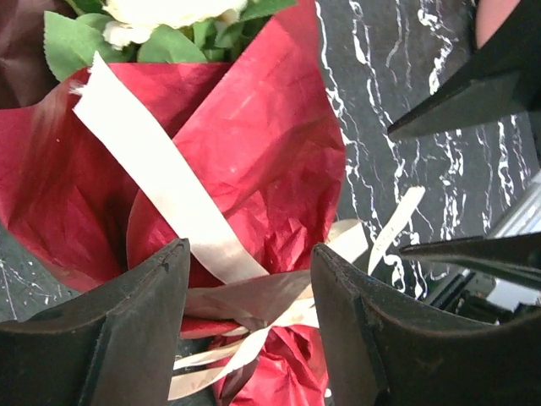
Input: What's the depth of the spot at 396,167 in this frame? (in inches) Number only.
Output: 16.1
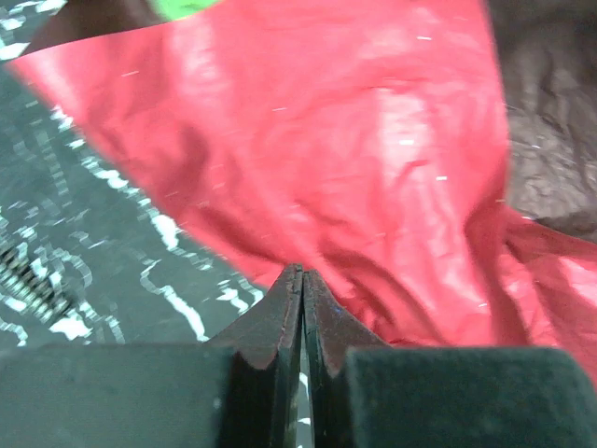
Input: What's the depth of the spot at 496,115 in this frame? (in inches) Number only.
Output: 9.6
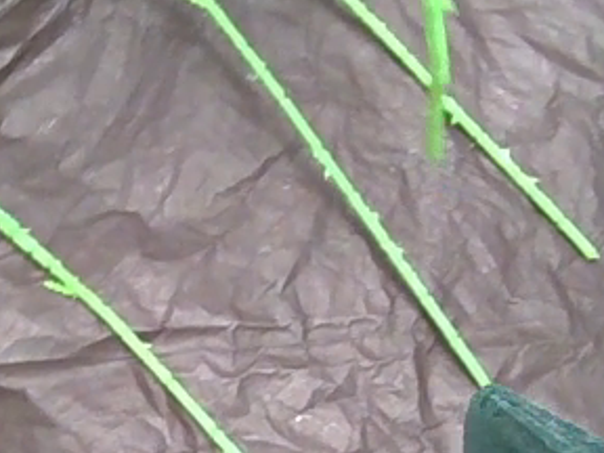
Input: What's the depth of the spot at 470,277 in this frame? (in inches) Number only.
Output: 16.1
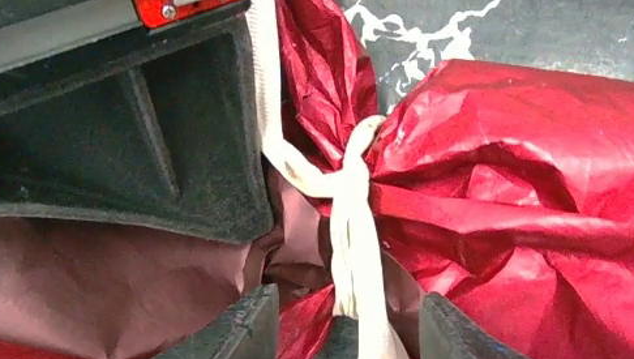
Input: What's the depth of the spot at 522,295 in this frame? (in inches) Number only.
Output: 5.5
